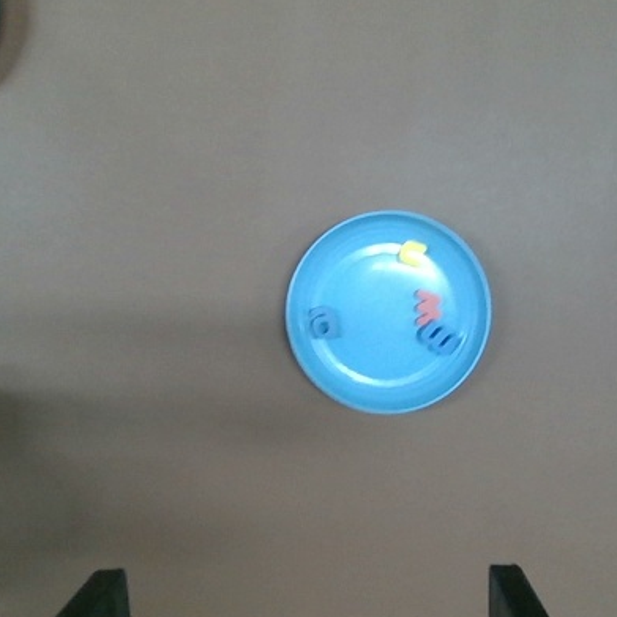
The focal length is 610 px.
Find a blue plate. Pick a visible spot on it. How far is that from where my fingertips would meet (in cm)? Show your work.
Where the fingertips would meet: at (310, 575), depth ≈ 16.4 cm
Blue plate: at (363, 376), depth ≈ 62.1 cm
Forward = object depth - fingertip depth = 62.1 - 16.4 = 45.7 cm
Right of the fingertips ≈ 2.4 cm
Down from the fingertips ≈ -3.6 cm
Distance = sqrt(forward^2 + right^2 + down^2) = sqrt(45.7^2 + 2.4^2 + (-3.6)^2) = 45.9 cm
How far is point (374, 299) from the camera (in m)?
0.610
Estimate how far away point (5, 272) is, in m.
0.621
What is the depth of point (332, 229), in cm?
60.7
